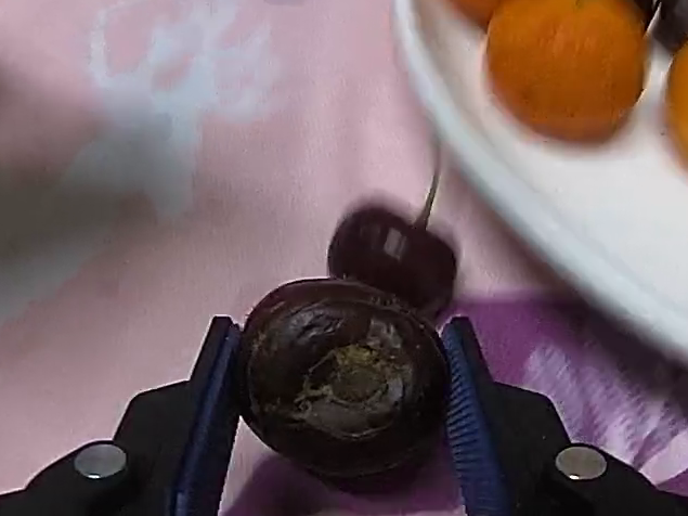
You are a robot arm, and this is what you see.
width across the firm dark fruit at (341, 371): 36 mm.
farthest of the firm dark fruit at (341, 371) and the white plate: The white plate.
